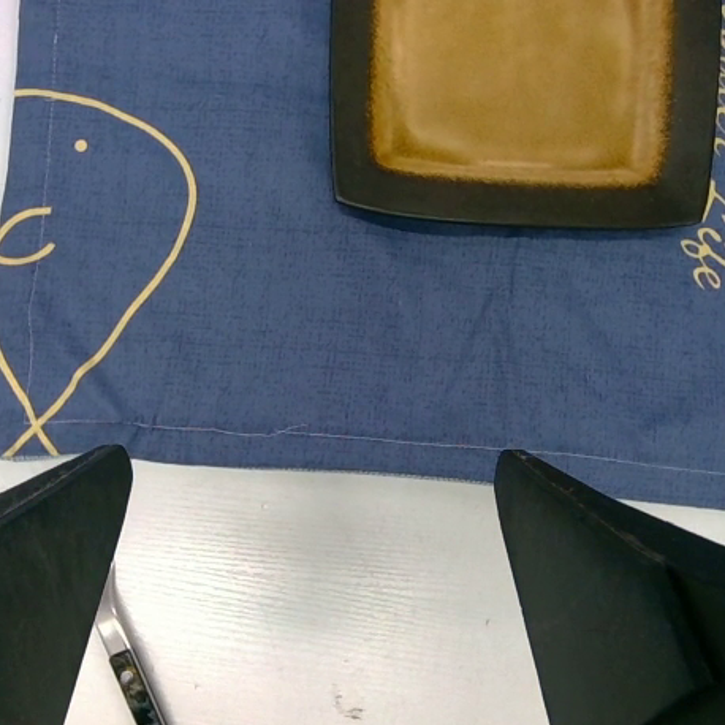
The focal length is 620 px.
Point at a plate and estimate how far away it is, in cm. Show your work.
Position in the image: (488, 111)
Edge pixels: (333, 113), (714, 113)
Size in the image = 714 − 333 = 381 px
Physical size ≈ 19.7 cm
Distance from the camera = focal length × physical size ÷ size in the image = 620 × 19.7 ÷ 381 = 32.1 cm
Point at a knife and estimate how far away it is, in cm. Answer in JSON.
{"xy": [140, 697], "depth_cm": 31.0}
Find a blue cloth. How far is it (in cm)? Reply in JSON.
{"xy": [315, 333], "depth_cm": 32.3}
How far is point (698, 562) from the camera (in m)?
0.079
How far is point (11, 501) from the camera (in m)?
0.105
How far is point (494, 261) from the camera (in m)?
0.326
